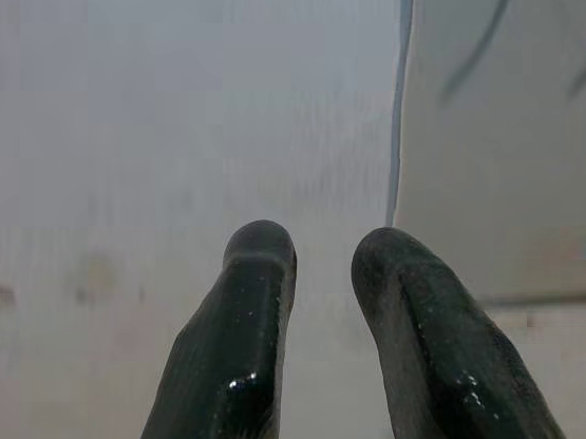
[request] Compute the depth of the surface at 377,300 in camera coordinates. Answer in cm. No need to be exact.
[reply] I'd estimate 9 cm.
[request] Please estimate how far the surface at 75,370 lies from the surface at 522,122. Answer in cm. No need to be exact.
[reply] approx 26 cm
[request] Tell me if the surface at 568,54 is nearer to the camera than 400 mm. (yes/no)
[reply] Yes
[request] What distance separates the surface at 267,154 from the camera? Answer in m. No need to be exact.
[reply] I'd say 0.20 m.
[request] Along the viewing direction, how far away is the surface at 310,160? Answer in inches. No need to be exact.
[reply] It's about 8 in away.
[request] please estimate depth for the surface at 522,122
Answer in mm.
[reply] Around 208 mm.
